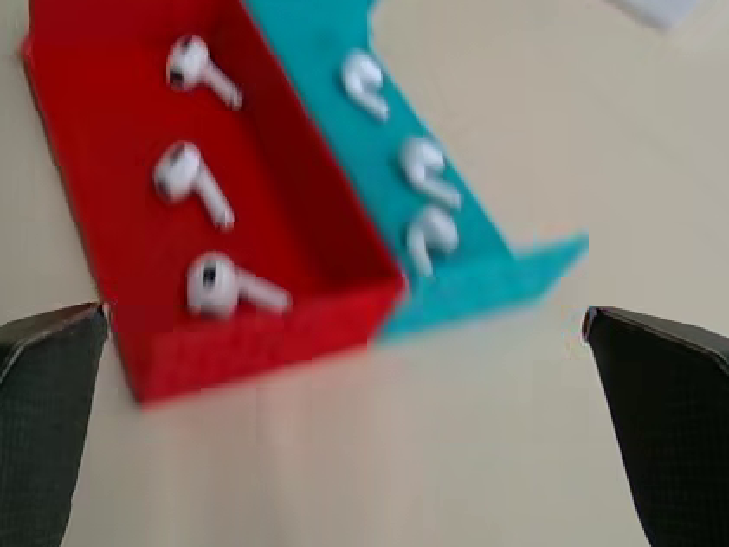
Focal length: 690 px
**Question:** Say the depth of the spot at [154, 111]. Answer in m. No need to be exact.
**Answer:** roughly 0.25 m

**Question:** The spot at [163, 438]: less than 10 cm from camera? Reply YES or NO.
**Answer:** NO

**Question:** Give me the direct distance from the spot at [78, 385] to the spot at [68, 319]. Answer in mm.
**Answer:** roughly 9 mm

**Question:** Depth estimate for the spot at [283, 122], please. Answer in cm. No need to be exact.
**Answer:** roughly 24 cm

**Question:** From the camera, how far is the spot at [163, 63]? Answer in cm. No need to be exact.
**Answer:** roughly 27 cm

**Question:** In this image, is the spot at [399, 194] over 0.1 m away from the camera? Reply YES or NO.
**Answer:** YES

